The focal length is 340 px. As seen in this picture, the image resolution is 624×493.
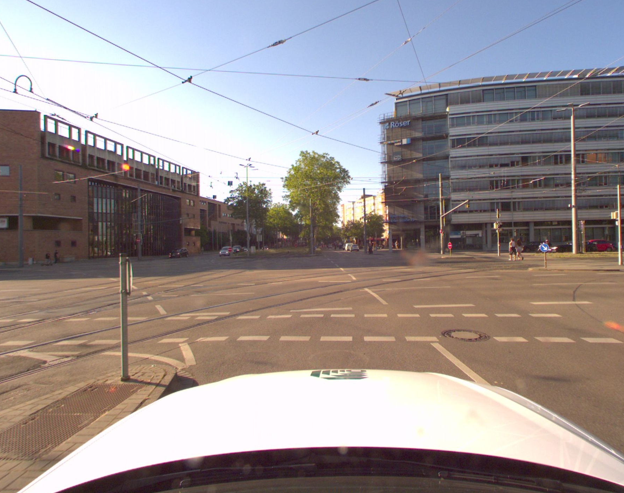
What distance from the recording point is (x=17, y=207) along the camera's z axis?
156 feet

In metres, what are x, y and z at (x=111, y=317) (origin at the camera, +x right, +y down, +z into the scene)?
(-4.63, 1.64, 8.35)

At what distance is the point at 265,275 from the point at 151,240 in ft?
175

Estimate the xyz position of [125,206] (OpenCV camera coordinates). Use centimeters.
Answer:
(-3117, -670, 5978)

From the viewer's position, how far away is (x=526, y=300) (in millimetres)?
8601

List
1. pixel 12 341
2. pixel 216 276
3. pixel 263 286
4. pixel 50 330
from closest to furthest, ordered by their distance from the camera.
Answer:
pixel 12 341, pixel 50 330, pixel 263 286, pixel 216 276

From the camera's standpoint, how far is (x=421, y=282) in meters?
13.1

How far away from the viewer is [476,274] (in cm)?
1596

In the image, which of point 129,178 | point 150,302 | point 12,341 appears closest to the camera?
point 12,341

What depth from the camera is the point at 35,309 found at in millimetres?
9938

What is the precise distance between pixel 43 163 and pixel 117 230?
45.3 feet

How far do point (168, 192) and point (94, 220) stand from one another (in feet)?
64.6

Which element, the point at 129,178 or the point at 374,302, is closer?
the point at 374,302

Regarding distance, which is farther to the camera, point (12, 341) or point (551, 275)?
point (551, 275)

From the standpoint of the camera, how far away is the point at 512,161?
4776cm

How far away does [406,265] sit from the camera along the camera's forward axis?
2428 centimetres

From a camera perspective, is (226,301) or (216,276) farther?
(216,276)

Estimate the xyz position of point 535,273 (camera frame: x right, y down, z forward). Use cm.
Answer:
(1031, 123, 1494)

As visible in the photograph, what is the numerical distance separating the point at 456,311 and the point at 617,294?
5642 millimetres

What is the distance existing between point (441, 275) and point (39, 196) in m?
53.9

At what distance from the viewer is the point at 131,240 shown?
6082cm

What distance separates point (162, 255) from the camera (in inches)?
2645

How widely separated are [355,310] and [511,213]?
49.2 metres
